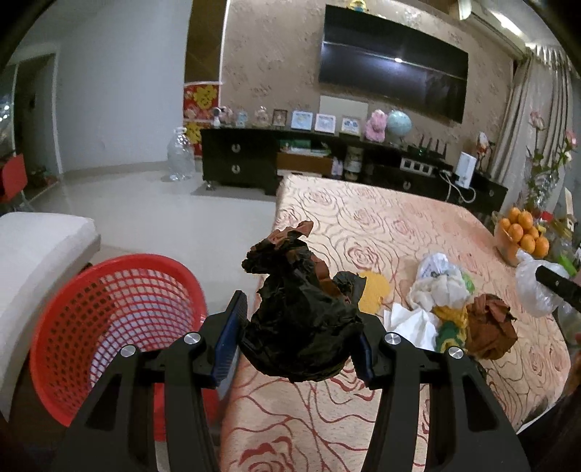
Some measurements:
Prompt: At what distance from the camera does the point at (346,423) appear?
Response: 14.8 centimeters

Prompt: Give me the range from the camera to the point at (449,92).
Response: 115.3 centimeters

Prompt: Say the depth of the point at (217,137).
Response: 126.0 centimeters

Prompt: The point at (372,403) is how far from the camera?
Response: 16.4 centimeters

